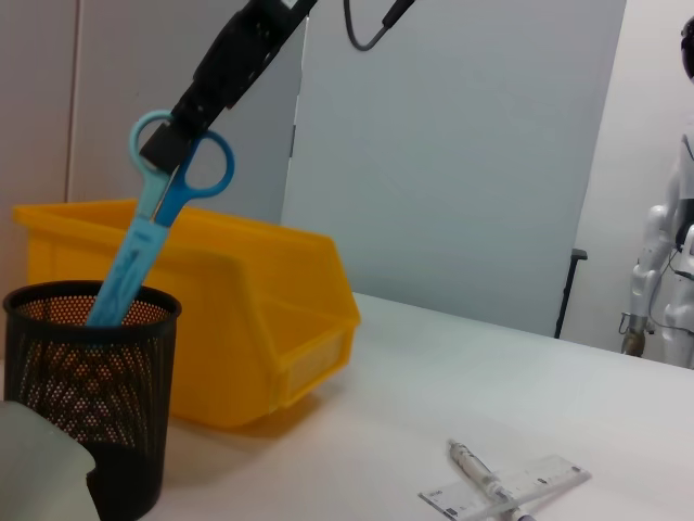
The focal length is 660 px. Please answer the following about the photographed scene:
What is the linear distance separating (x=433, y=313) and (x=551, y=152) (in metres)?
0.264

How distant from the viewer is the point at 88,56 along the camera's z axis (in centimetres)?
52.6

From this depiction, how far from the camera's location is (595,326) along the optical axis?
252.1cm

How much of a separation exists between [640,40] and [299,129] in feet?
6.355

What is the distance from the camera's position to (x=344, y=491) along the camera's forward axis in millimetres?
389

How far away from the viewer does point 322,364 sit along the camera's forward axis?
474 millimetres

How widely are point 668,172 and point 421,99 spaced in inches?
72.16

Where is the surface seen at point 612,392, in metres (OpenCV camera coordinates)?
(0.256, 0.121, 0.626)

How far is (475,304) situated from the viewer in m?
0.906

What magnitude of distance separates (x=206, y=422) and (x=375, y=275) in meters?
0.507

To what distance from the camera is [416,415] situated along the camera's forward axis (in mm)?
510

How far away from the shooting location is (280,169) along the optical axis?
2.884 ft

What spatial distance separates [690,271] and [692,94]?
3.148ft

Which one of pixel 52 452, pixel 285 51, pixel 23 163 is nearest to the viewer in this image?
pixel 52 452

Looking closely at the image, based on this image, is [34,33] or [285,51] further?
[285,51]

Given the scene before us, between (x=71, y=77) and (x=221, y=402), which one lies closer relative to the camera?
(x=221, y=402)

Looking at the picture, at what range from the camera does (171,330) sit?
329 millimetres

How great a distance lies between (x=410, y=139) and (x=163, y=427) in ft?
2.025

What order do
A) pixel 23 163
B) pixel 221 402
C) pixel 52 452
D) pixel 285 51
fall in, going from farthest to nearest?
pixel 285 51 → pixel 23 163 → pixel 221 402 → pixel 52 452

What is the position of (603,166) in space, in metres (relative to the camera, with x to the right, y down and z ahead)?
(0.971, -0.356, 2.449)

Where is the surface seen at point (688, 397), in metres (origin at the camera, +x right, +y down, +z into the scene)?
(0.335, 0.130, 0.642)

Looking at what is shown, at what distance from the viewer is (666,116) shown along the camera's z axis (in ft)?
7.710

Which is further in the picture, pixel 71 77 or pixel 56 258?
pixel 71 77
